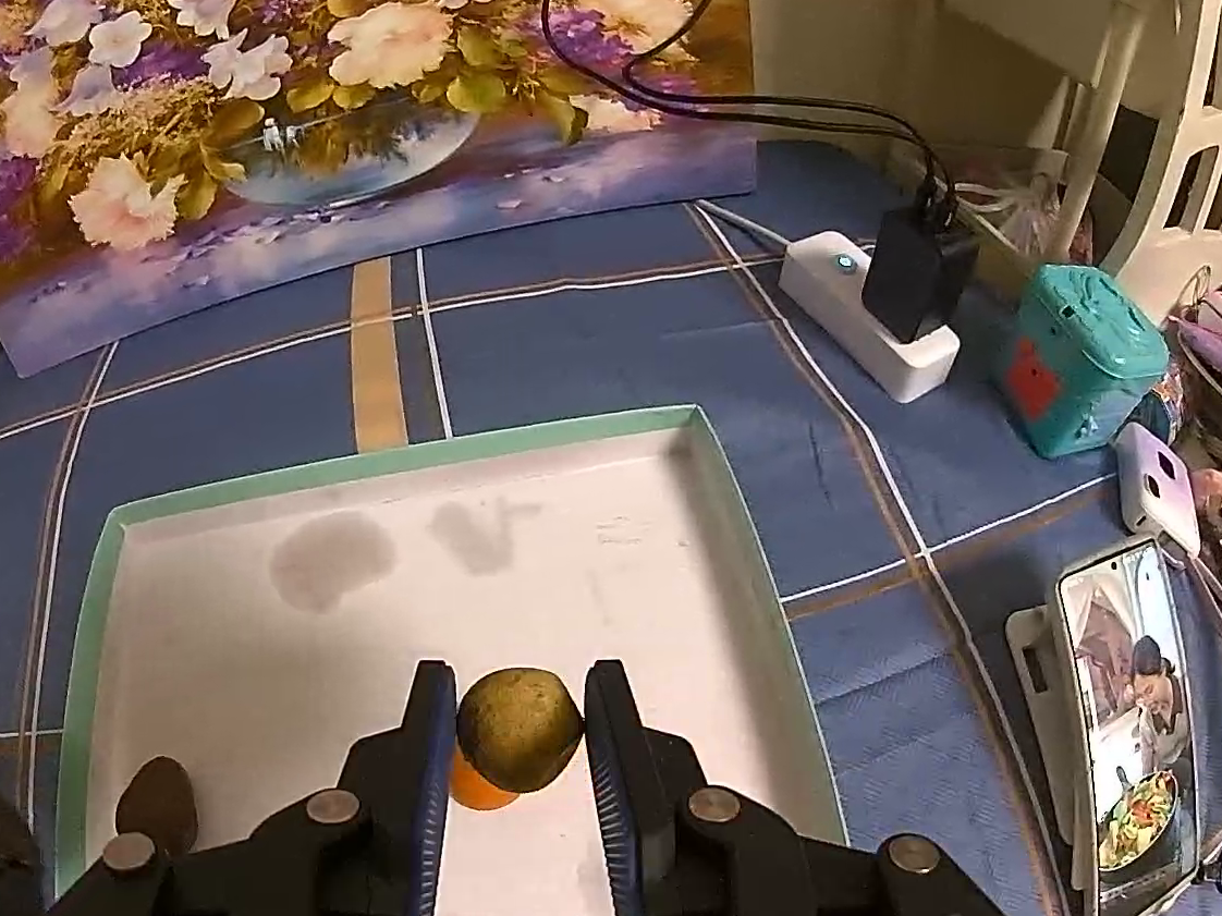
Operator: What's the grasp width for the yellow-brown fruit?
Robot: Maybe 2.3 cm.
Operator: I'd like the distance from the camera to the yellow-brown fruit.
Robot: That's 11.1 cm.
